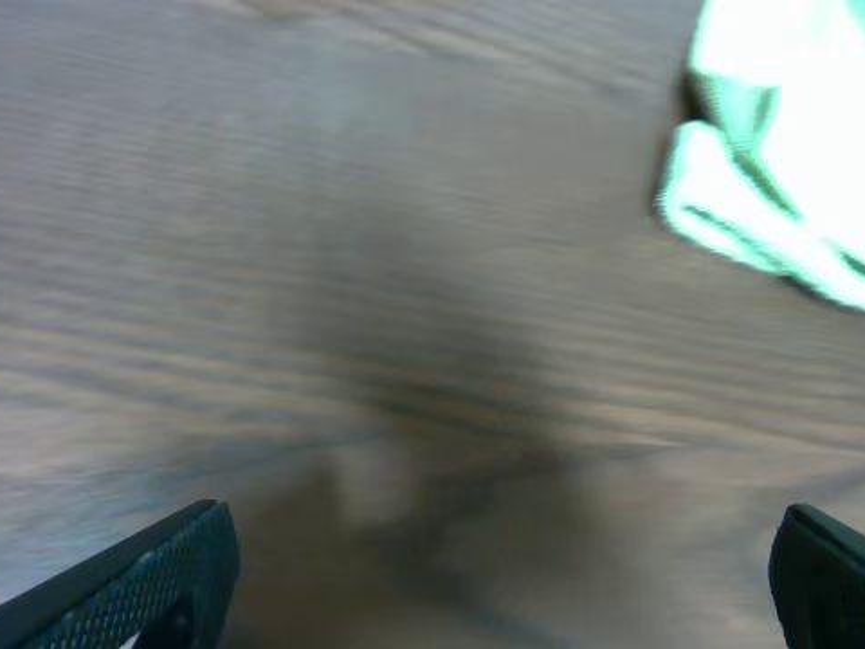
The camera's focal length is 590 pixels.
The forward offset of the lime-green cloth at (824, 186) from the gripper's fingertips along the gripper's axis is 9 in.
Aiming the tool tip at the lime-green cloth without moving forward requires 7 in right and 0 in up.
